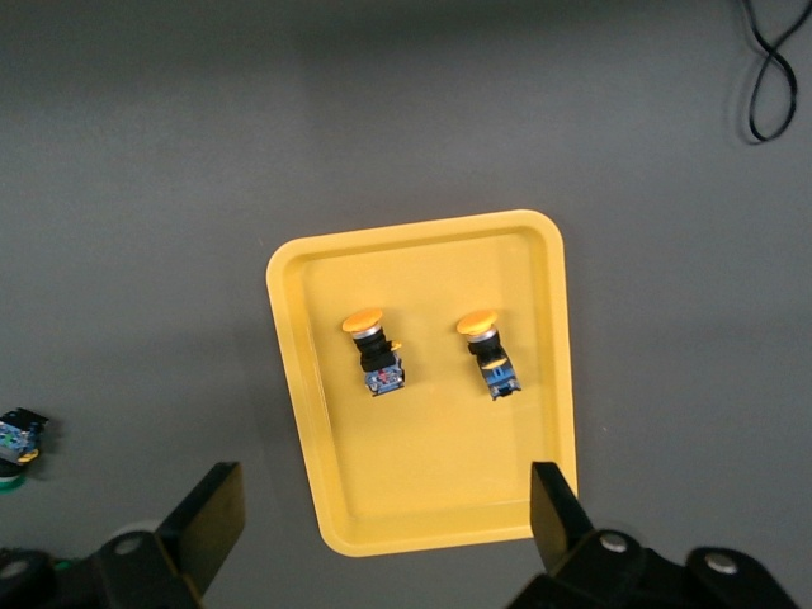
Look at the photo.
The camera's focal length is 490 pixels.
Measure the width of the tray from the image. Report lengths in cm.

~26.8 cm

